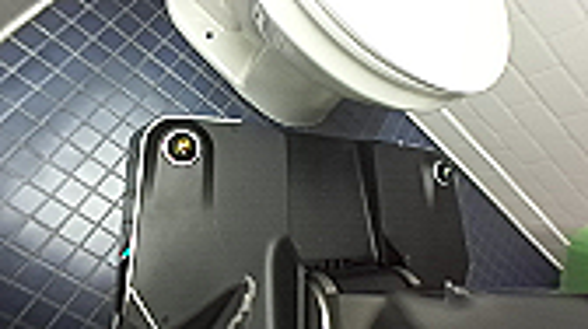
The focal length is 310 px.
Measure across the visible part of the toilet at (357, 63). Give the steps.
True span ≈ 63.9 cm
Edge pixels: (211, 63), (505, 63)
Apparent span = 505 − 211 = 294 px
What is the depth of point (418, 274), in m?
0.58
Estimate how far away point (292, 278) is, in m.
0.46
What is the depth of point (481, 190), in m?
1.20
